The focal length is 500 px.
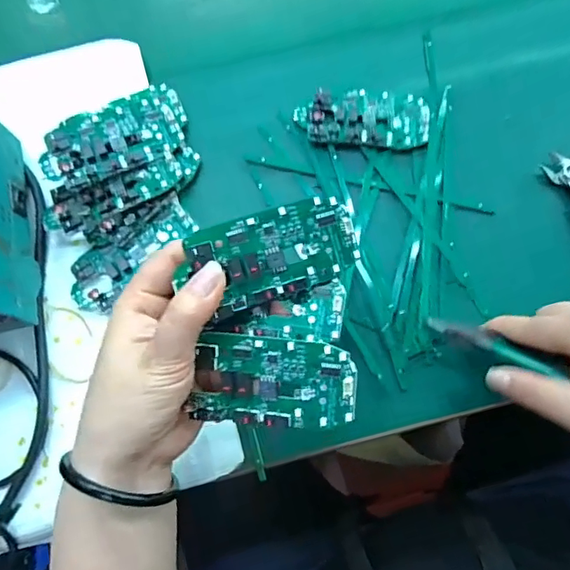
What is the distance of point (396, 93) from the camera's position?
0.386 meters

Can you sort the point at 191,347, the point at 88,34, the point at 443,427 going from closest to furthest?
1. the point at 191,347
2. the point at 443,427
3. the point at 88,34

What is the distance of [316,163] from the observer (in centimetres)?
37.8

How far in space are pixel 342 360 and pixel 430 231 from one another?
155 mm

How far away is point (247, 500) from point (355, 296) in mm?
331

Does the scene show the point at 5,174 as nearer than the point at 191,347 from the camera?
No

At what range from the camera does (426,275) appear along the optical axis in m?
0.350

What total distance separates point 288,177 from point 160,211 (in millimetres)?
96

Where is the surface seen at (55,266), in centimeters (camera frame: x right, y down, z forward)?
(-16.3, -1.3, 37.1)

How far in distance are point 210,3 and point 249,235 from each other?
270mm

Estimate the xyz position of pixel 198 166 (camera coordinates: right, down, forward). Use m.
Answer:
(-0.063, -0.087, 0.381)

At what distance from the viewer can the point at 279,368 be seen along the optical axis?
25.6 cm

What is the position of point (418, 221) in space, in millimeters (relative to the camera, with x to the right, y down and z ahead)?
(97, -46, 358)

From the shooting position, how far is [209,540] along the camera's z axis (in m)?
0.538

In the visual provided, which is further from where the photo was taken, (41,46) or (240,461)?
(41,46)

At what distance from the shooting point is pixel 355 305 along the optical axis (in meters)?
0.349

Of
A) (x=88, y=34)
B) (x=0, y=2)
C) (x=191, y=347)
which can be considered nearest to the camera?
(x=191, y=347)

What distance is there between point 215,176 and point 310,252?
0.476 feet

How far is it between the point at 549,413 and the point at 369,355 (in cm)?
11.8

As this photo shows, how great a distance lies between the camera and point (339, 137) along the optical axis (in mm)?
372

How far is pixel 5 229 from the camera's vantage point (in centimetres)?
33.5

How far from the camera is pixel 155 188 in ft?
1.187
